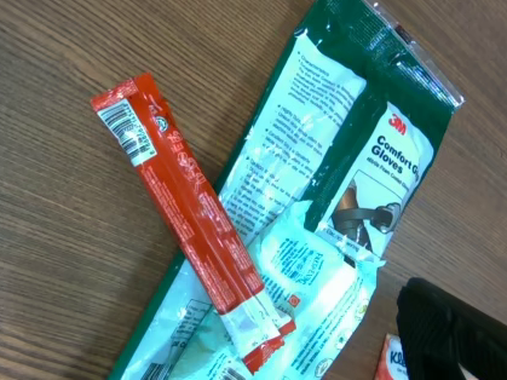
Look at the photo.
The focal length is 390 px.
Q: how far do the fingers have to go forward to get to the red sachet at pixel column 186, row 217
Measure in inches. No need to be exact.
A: About 4 inches.
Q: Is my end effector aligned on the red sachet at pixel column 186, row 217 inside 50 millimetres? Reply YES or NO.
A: YES
